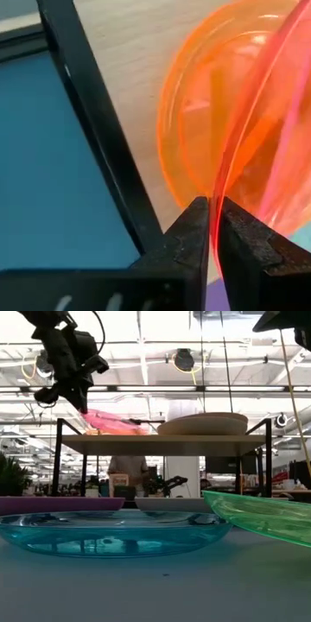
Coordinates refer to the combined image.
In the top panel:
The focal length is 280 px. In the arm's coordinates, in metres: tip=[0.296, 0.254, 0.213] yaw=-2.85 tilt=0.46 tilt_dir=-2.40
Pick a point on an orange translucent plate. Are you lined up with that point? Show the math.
Orange translucent plate: pixel (197, 112)
Where the gripper would land: (169, 178)
Error right in the image ≈ 0.018 m
Error up in the image ≈ 0.036 m
Image right, in the arm's axes = (cos(yaw), sin(yaw)) = (cos(-2.85), sin(-2.85)) = (-0.958, -0.287)
Image up, in the arm's axes = (-sin(yaw), cos(yaw)) = (0.287, -0.958)
Move = error right × image right + error up × image up = 0.018 × (-0.958, -0.287) + 0.036 × (0.287, -0.958) = (-0.007, -0.040) m
Goal = tip + move = (0.296, 0.254) + (-0.007, -0.040) = (0.289, 0.214) m
Distance to move = √((-0.007)² + (-0.040)²) = 0.041 m
Lined up (within 0.02 m)? 0.041 ≥ 0.02, so no
